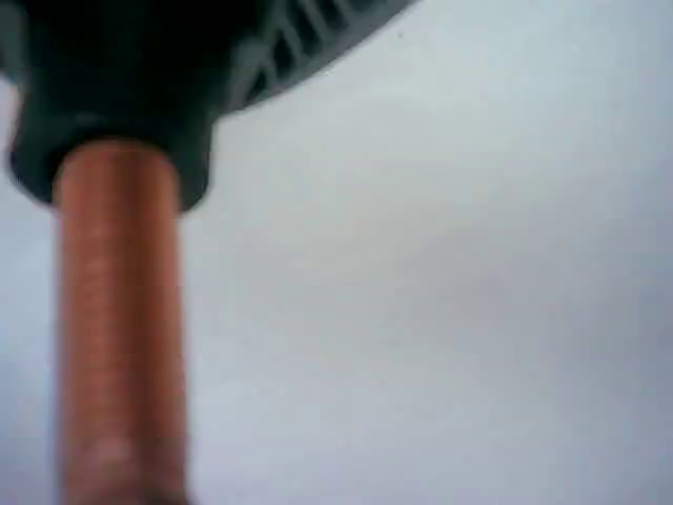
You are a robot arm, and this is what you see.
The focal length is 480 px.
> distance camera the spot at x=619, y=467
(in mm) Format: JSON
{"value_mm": 196}
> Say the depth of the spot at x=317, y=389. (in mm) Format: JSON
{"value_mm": 224}
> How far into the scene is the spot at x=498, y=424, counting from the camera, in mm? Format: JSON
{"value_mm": 213}
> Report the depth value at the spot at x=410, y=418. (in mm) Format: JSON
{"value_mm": 219}
